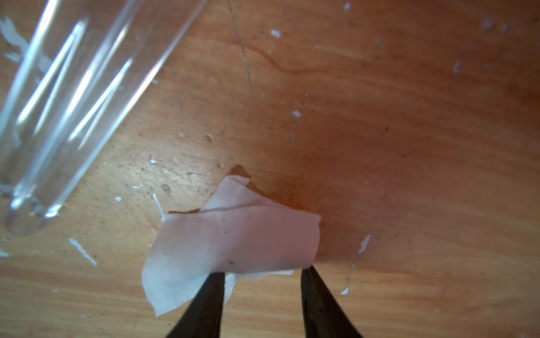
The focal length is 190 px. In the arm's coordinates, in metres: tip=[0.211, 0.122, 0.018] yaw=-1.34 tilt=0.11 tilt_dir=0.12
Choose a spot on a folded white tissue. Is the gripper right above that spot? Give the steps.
Folded white tissue: at (233, 239)
Spot straight below the gripper: (265, 258)
Offset right in the picture ≈ -0.014 m
Offset up in the picture ≈ 0.022 m
Picture right, in the arm's axes = (cos(yaw), sin(yaw)) = (cos(-1.34), sin(-1.34)) = (0.229, -0.973)
Picture up, in the arm's axes = (-sin(yaw), cos(yaw)) = (0.973, 0.229)
Move = offset right × picture right + offset up × picture up = -0.014 × (0.229, -0.973) + 0.022 × (0.973, 0.229) = (0.018, 0.019) m
Goal = tip + move = (0.211, 0.122) + (0.018, 0.019) = (0.229, 0.141) m
Distance to move = √(0.018² + 0.019²) = 0.026 m
Lined up (within 0.02 m)? 0.026 ≥ 0.02, so no
